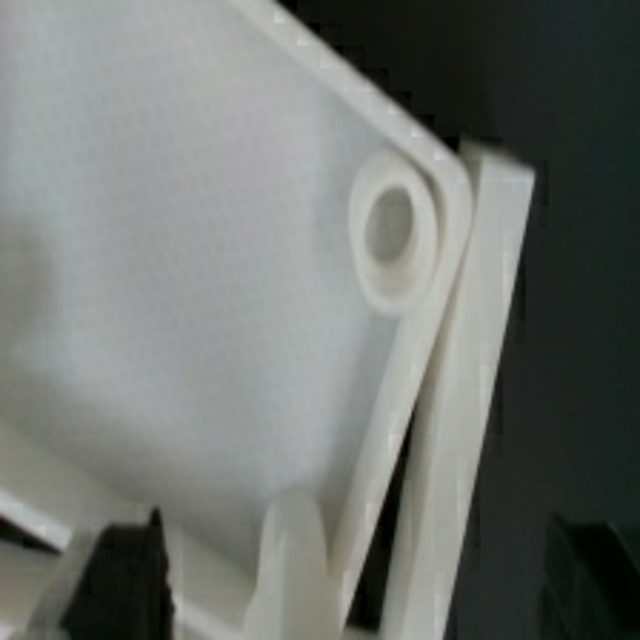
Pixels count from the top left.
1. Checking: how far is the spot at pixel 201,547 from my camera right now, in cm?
about 22.7 cm
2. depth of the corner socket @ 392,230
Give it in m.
about 0.202 m
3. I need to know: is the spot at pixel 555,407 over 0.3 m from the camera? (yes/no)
no
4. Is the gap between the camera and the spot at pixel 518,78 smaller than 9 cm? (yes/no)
no
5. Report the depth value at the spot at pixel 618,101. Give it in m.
about 0.200 m
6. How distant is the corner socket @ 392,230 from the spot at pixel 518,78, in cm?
about 6.4 cm
